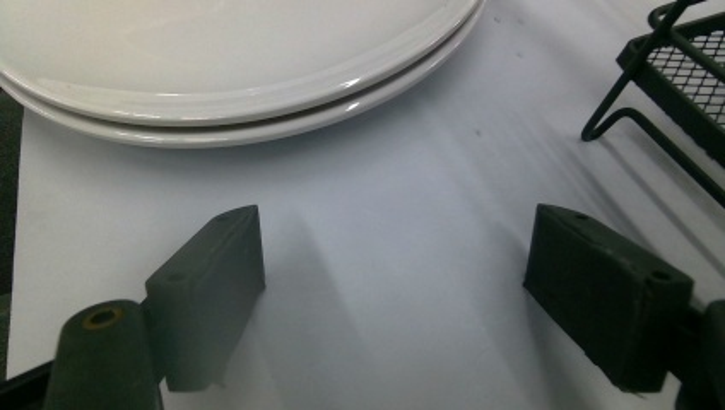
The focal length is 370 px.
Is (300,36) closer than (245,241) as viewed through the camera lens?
No

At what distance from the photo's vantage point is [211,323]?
0.210 feet

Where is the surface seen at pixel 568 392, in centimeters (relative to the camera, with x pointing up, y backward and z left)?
(-4.6, -9.0, -5.1)

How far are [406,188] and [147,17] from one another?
0.132 m

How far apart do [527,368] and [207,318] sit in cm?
7.8

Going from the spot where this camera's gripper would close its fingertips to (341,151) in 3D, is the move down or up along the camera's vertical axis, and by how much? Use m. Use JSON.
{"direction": "up", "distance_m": 0.025}

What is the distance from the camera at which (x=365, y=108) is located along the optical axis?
0.112 meters

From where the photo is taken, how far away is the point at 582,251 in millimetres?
72

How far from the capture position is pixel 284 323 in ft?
0.329

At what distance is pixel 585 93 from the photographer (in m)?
0.137

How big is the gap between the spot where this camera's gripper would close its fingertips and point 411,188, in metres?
0.015

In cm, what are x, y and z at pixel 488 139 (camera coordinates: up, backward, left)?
(2.2, -12.8, -4.4)

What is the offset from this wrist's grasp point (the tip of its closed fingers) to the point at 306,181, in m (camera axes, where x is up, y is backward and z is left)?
(0.014, -0.010, 0.027)

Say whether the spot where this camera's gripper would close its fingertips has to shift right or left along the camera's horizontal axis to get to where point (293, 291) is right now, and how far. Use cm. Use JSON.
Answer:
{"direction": "left", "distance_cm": 2.8}

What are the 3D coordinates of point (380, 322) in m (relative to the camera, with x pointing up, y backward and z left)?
(-0.032, -0.100, -0.005)

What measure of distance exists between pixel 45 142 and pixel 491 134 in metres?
0.159

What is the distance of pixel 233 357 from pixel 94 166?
0.280ft

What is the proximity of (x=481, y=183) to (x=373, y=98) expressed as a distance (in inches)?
1.73

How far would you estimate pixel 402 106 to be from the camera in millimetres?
136

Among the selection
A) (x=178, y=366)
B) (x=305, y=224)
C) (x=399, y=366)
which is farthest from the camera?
(x=305, y=224)

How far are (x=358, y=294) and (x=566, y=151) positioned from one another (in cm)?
8.5

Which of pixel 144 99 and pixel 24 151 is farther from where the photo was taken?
pixel 24 151

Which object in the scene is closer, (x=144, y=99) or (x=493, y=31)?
(x=144, y=99)

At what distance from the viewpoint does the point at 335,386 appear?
9.2cm

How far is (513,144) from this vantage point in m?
0.127

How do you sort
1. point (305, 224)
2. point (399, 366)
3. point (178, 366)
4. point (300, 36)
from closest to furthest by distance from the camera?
point (178, 366), point (399, 366), point (305, 224), point (300, 36)

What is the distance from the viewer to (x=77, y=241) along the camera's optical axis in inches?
4.47
